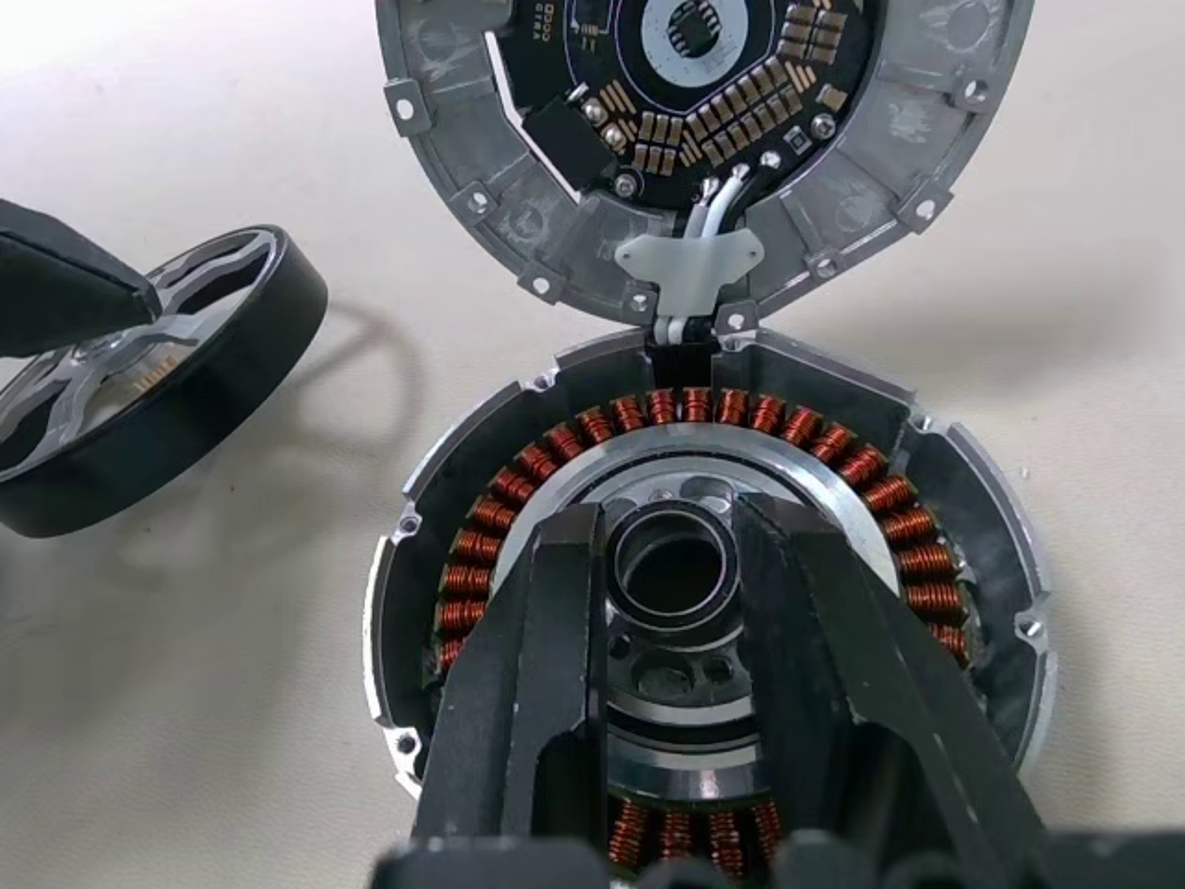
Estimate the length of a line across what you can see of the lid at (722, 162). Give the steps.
True size ≈ 8.2 cm
Opposite edges: (421, 162), (965, 162)
Size in the image = 965 − 421 = 544 px
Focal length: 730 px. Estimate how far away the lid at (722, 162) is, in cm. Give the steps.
Depth = focal length × true size / size in the image = 730 × 8.2 / 544 = 11.0 cm
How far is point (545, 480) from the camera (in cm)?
11.3
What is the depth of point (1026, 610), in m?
0.10
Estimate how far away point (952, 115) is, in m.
0.11
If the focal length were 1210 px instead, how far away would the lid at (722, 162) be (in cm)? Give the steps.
Depth = focal length × true size / size in the image = 1210 × 8.2 / 544 = 18.2 cm
